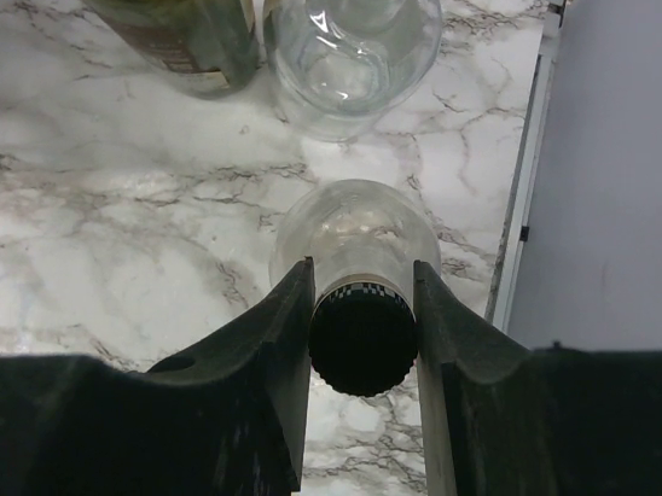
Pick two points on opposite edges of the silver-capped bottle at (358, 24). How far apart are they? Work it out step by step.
Actual size ≈ 9.0 cm
Opposite edges: (264, 13), (440, 34)
Apparent size = √((440 − 264)² + (34 − 13)²) = 177 px
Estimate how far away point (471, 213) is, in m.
0.397
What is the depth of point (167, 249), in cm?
35.0
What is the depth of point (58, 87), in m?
0.332
